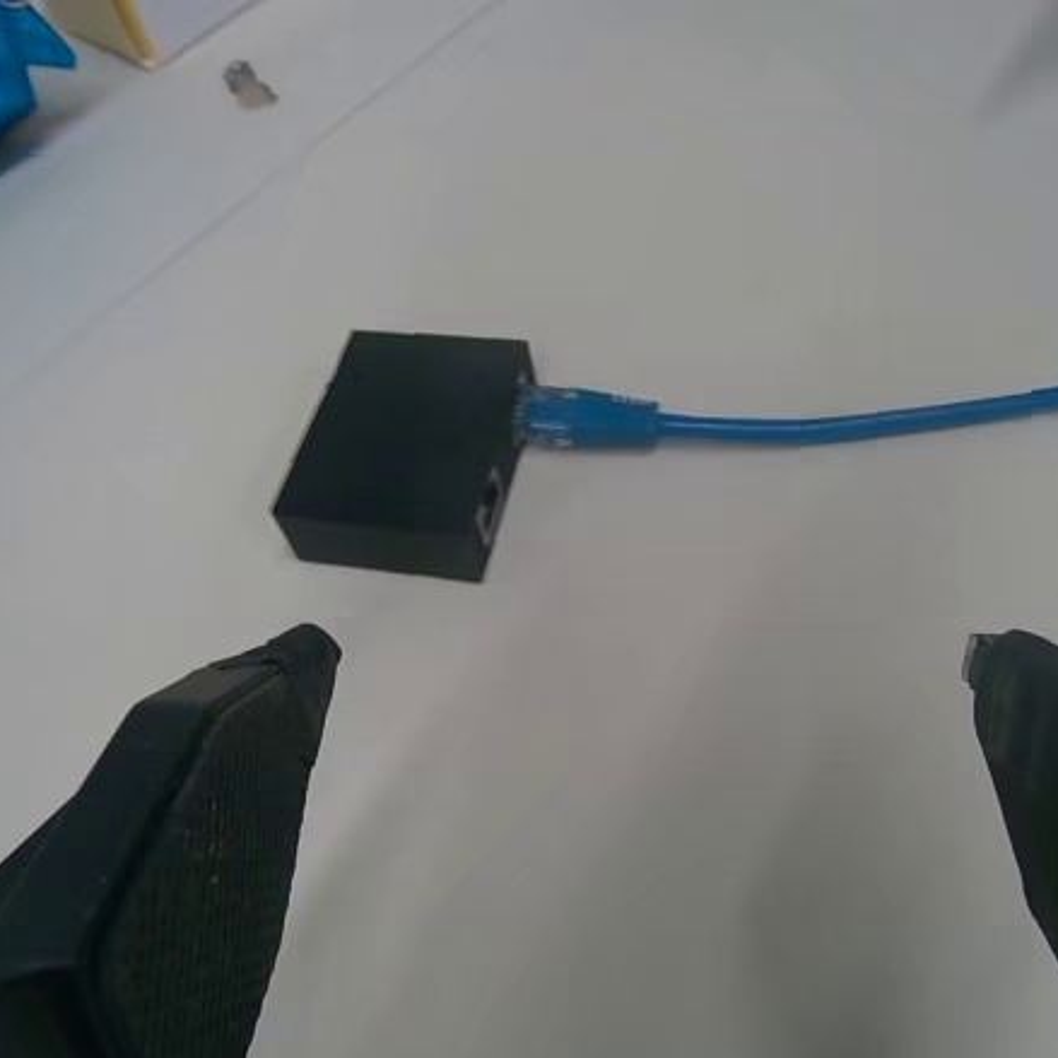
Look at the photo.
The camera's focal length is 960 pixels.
**Question:** Confirm or deny: the small black box at pixel 401,480 is wider than 9.5 cm. True or false?
**Answer:** false

